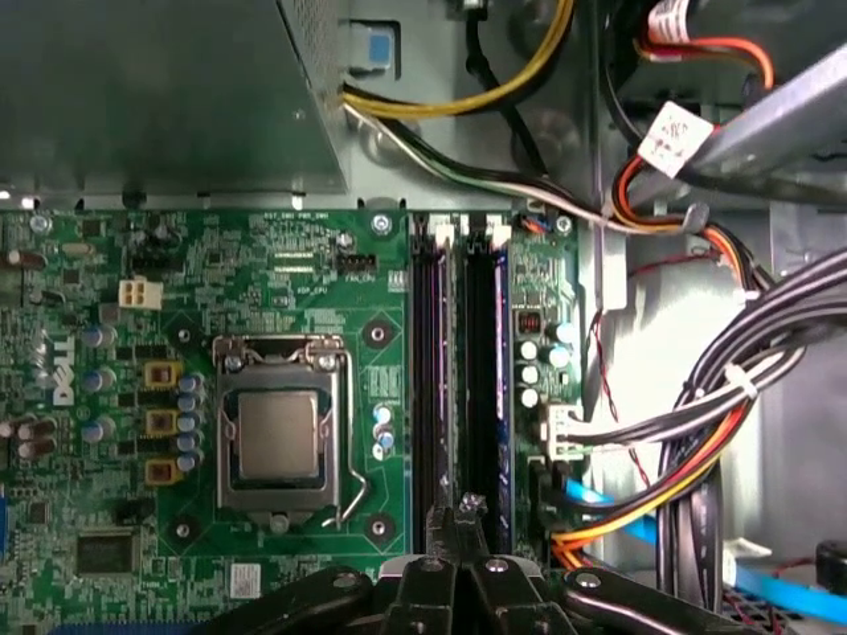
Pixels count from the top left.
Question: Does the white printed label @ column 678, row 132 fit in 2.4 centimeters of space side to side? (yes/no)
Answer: yes

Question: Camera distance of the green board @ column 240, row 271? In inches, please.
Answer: Maybe 8.1 inches.

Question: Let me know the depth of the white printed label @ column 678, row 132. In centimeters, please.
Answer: 13.6 centimeters.

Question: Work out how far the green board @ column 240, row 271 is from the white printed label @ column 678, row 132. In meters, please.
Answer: Somewhere around 0.157 meters.

